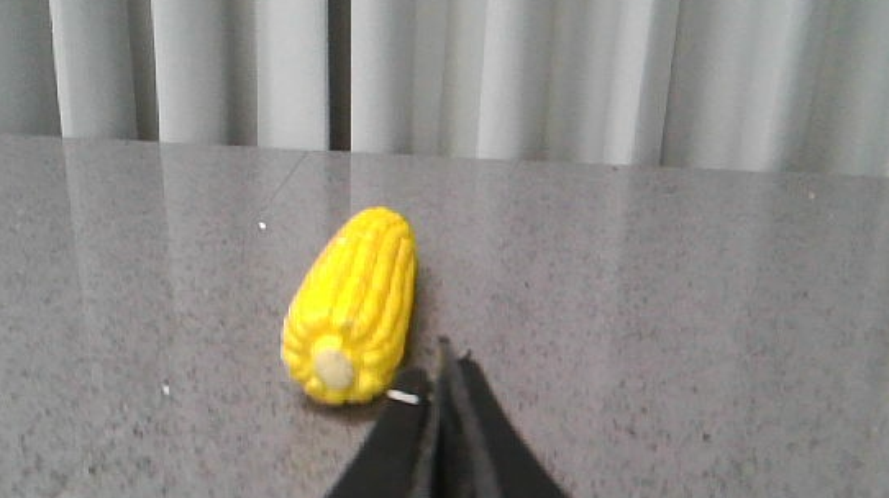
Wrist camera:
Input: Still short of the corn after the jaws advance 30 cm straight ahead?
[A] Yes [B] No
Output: B
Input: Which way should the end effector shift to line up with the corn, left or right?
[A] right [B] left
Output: B
